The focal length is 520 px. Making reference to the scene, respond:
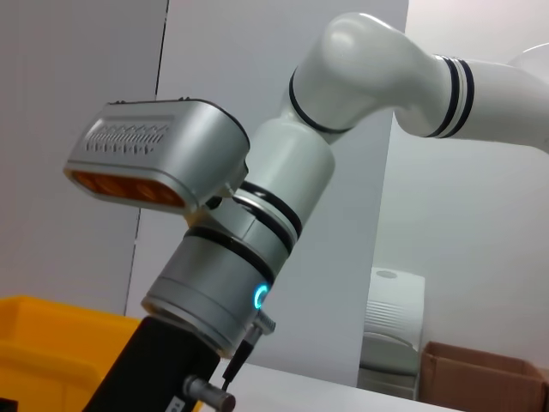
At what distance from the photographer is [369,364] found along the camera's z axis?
108.16 inches

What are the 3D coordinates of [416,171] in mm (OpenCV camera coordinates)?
(849, -215, 3023)

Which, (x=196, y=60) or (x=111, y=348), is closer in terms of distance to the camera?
(x=111, y=348)

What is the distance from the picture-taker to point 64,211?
0.711 meters

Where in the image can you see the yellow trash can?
(43, 343)

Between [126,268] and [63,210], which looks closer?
[63,210]

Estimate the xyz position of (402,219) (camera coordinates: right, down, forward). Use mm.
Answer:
(777, 63, 3046)

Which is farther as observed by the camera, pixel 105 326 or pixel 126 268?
pixel 126 268

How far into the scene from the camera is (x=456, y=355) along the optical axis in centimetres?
297.6

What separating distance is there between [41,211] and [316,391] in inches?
17.53

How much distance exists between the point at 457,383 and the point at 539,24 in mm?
1838

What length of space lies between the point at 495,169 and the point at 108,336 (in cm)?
283.7

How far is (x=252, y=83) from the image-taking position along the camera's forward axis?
34.70 inches

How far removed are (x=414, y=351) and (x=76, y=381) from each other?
268.8 cm

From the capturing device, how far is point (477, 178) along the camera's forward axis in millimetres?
2962

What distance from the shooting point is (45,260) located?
2.249ft

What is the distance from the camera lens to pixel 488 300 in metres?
2.966

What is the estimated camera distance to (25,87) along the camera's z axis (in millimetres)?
611
